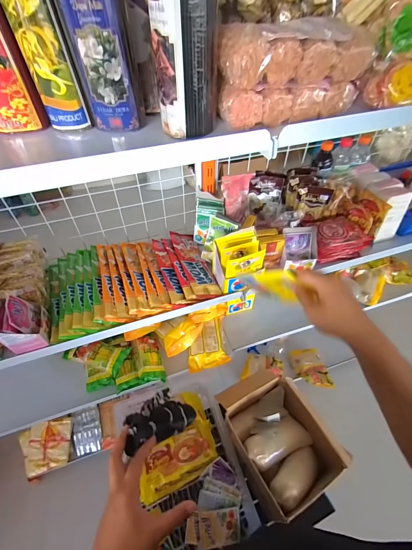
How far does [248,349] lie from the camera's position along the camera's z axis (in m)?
1.425

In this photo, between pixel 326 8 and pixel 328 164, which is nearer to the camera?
pixel 326 8

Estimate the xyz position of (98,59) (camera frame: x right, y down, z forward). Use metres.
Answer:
(-0.140, -0.279, 0.354)

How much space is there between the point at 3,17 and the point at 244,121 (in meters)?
0.330

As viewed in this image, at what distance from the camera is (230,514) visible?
2.529 ft

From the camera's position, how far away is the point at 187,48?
334mm

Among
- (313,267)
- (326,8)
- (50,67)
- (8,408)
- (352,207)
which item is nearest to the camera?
(50,67)

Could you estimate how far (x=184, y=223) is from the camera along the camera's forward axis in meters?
0.861

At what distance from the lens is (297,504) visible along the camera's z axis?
650 mm

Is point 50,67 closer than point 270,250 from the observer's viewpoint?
Yes

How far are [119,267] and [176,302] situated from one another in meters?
0.184

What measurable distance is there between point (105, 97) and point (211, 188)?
417 mm

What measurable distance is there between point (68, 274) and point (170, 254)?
27.0 centimetres

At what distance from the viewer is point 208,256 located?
0.762m

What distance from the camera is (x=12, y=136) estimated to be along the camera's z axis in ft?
1.403

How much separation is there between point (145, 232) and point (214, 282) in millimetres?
277

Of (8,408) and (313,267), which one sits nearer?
(313,267)

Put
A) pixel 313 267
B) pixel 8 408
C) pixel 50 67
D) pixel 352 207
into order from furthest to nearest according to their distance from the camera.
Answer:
1. pixel 8 408
2. pixel 352 207
3. pixel 313 267
4. pixel 50 67

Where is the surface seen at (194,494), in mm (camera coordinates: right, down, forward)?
(-36, 663, 827)

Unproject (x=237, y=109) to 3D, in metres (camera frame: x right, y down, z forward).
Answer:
(0.046, -0.241, 0.399)

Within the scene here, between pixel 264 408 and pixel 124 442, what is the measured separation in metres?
0.557

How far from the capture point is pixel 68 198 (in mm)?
689

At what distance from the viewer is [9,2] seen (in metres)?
0.318
